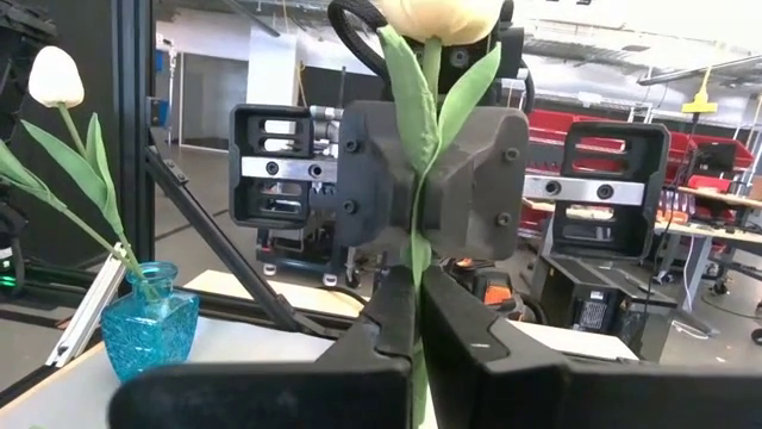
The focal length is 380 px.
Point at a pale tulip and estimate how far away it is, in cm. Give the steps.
Location: (56, 87)
Edges: (56, 47), (56, 105)
Apparent span = 105 - 47 = 58 px
Real span ≈ 4.7 cm
Depth = focal length * real span / apparent span = 380 * 4.7 / 58 = 30.8 cm
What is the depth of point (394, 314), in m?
0.07
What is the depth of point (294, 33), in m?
4.01
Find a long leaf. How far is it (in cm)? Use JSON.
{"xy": [73, 162], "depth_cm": 30.7}
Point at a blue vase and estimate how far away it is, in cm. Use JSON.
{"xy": [149, 321], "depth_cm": 37.1}
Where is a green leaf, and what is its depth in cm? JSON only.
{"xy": [450, 124], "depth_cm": 10.8}
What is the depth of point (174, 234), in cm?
312.5
